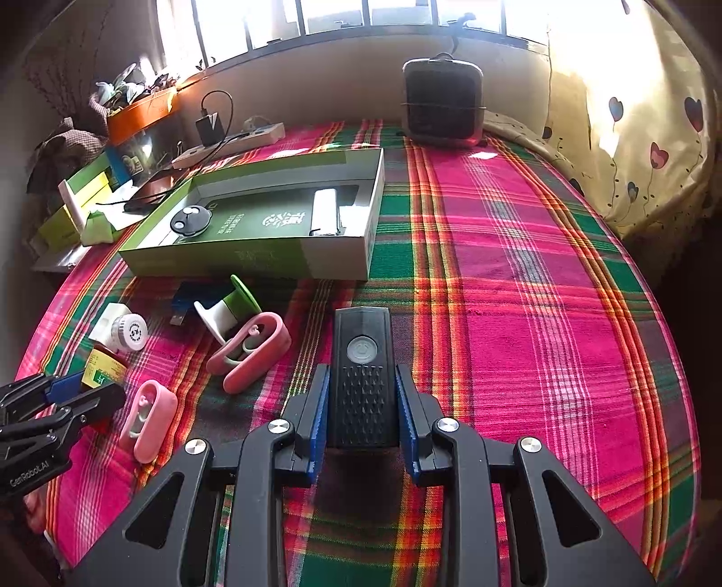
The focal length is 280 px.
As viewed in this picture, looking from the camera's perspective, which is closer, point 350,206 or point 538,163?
point 350,206

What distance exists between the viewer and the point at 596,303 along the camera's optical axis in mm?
142

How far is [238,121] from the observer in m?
0.534

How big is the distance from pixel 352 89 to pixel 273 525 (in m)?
0.644

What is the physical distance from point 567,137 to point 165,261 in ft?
2.210

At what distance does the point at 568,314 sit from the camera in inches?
5.53

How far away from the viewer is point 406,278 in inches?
6.83

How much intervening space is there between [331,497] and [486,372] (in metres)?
0.095

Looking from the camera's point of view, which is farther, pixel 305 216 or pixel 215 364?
pixel 305 216

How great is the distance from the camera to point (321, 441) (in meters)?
0.083

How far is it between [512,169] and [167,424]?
0.418 metres

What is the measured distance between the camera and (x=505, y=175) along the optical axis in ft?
0.885

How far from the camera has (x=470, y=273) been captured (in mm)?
172

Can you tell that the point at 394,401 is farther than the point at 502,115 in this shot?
No

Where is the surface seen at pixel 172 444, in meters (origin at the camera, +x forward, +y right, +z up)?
(0.113, -0.103, -0.078)

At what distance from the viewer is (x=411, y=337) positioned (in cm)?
14.5

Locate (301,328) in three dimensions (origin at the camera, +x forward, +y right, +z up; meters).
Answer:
(0.157, -0.033, -0.015)

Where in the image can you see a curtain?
[631,135]
